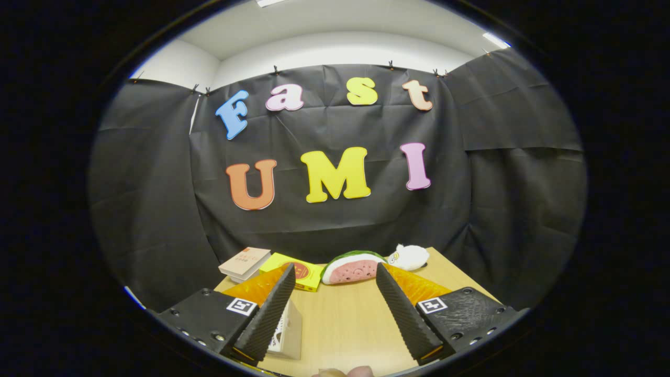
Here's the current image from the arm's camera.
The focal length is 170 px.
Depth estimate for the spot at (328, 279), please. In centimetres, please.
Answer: 60.4
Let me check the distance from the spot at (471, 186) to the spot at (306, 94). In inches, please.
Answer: 48.9
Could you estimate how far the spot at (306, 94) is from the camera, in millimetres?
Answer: 792
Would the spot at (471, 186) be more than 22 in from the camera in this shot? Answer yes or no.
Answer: Yes
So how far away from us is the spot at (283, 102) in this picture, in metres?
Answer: 0.789
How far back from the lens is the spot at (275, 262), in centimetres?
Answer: 64.2
